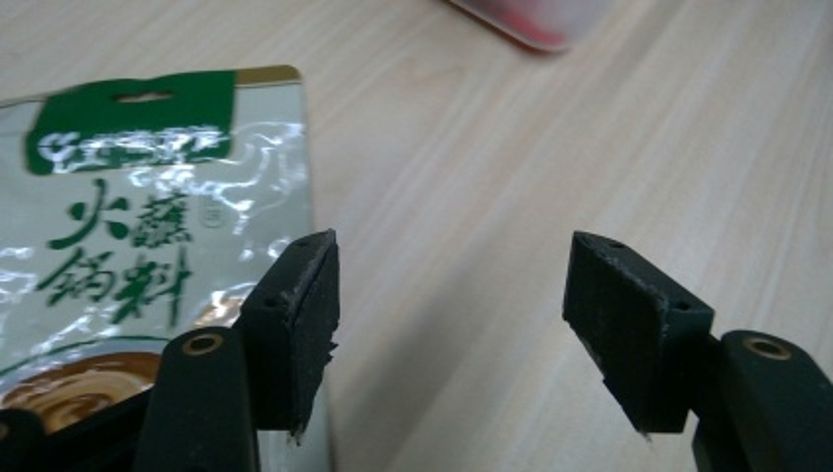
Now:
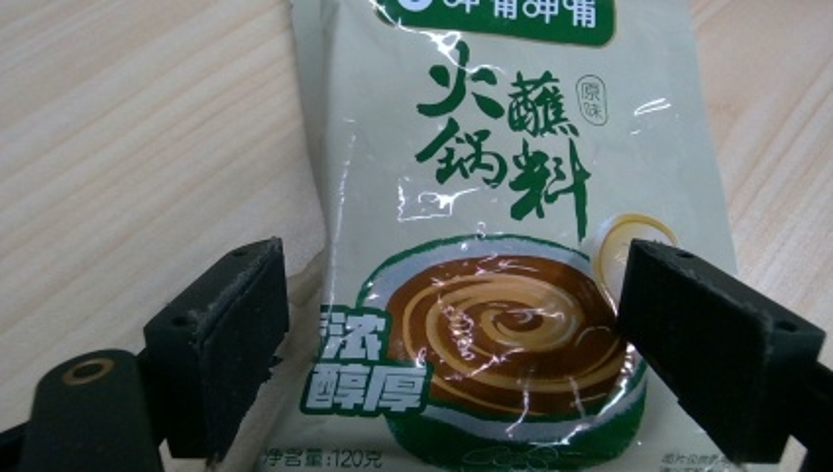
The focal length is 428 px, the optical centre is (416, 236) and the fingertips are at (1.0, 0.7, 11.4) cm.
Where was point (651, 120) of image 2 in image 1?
[263, 215]
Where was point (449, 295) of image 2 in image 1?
[35, 400]
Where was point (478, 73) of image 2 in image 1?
[113, 203]
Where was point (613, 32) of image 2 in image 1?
[232, 147]
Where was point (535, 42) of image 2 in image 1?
[170, 167]
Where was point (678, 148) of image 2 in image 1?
[285, 234]
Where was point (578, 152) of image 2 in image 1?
[188, 255]
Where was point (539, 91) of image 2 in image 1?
[166, 208]
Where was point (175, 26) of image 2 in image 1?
out of view
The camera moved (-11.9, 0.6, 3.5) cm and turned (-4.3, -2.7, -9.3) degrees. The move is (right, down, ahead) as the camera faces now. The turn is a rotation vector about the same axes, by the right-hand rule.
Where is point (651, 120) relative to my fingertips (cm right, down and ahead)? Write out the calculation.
In image 1: (263, 215)
Lens distortion: small
Corrected for the turn = (263, 215) rotated by (4.3, 2.7, 9.3) degrees = (292, 161)
Shift in x = 292 - 651 = -359 px
Pixels from centre = 292 - 416 = -124 px
Depth = (focal length * move right - pixels from centre * move ahead) / shift = (428 * (-11.9) - (-124) * 3.5) / (-359) = (-5093.2 - (-434)) / (-359) = -4659.2 / (-359) = 13.0 cm
Right of the camera = (x - centre x) * depth / focal length = (651 - 416) * 13.0 / 428 = 7.1 cm
Down from the camera = (y - centre y) * depth / focal length = (120 - 236) * 13.0 / 428 = -3.5 cm
From the fingertips = (right, down, depth) - fingertips = (7.1, -3.5, 13.0) - (1.0, 0.7, 11.4) = (6.1, -4.2, 1.6) cm
Between the fingers? no
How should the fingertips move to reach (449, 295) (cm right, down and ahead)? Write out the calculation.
In image 1: (35, 400)
Lens distortion: small
Corrected for the turn = (35, 400) rotated by (4.3, 2.7, 9.3) degrees = (59, 301)
Shift in x = 59 - 449 = -390 px
Pixels from centre = 59 - 416 = -357 px
Depth = (focal length * move right - pixels from centre * move ahead) / shift = (428 * (-11.9) - (-357) * 3.5) / (-390) = (-5093.2 - (-1249.5)) / (-390) = -3843.7 / (-390) = 9.9 cm
Right of the camera = (x - centre x) * depth / focal length = (449 - 416) * 9.9 / 428 = 0.8 cm
Down from the camera = (y - centre y) * depth / focal length = (295 - 236) * 9.9 / 428 = 1.4 cm
From the fingertips = (right, down, depth) - fingertips = (0.8, 1.4, 9.9) - (1.0, 0.7, 11.4) = (-0.2, 0.7, -1.5) cm
Between the fingers? yes
